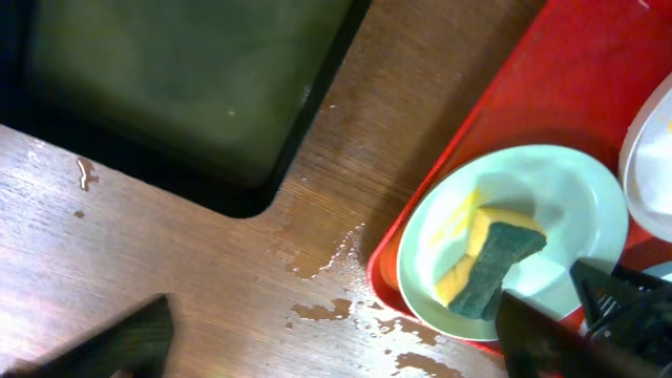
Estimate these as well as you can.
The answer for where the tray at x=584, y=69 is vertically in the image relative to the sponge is up.
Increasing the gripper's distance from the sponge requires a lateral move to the left.
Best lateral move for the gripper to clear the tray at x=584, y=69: left.
